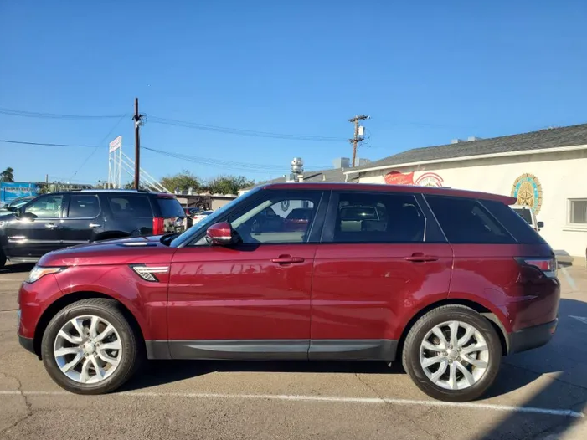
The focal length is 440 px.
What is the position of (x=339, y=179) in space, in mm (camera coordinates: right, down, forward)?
(2932, -2583, 28170)

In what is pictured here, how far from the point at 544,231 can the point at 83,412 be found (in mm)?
16494

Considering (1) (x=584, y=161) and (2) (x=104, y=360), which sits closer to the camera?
(2) (x=104, y=360)

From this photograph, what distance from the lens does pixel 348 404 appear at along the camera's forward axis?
144 inches

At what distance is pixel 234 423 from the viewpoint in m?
3.30

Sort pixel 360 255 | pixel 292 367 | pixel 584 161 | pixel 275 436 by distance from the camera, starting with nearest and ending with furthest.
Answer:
1. pixel 275 436
2. pixel 360 255
3. pixel 292 367
4. pixel 584 161

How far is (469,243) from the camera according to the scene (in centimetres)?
387

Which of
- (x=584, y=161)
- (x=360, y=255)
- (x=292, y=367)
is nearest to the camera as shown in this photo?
(x=360, y=255)

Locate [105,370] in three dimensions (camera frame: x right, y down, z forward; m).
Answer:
(-1.60, 1.27, 3.75)

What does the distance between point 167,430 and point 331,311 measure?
152 cm

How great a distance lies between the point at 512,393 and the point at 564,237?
13.7 m

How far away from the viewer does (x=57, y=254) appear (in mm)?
3866

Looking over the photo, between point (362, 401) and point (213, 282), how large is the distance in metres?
1.60

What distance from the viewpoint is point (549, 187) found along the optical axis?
1559 cm

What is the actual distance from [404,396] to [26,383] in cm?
333

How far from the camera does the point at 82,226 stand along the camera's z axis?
8.91 metres

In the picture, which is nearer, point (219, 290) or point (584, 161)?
point (219, 290)

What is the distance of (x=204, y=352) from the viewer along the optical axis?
370cm

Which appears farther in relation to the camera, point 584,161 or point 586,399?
point 584,161

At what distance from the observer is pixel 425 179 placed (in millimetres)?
19831

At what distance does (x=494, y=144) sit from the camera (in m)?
19.5

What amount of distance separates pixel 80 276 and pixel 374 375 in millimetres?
2835

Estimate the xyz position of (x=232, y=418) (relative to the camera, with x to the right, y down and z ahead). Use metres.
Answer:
(-0.47, 1.51, 3.37)
